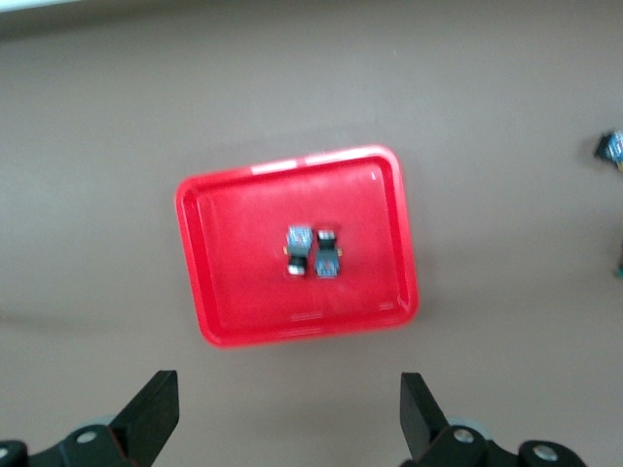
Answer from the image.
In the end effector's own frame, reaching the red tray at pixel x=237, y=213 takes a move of 0.109 m to the left, 0.063 m up and 0.422 m forward.
